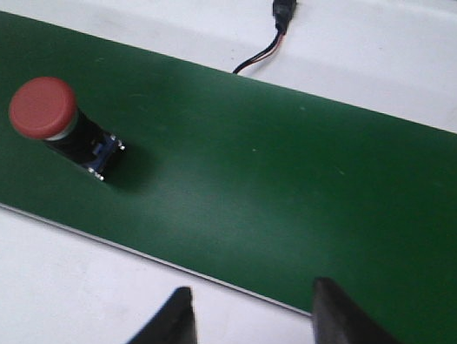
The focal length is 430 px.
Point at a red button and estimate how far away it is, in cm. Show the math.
Position in the image: (42, 109)
Edges: (18, 132), (66, 84)
Apparent span = sqrt((66 - 18)**2 + (132 - 84)**2) = 68 px
Physical span ~ 3.8 cm
Depth = focal length * physical span / apparent span = 430 * 3.8 / 68 = 24.0 cm
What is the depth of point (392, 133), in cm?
30.2
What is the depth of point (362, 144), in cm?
30.1
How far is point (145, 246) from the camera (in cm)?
29.3
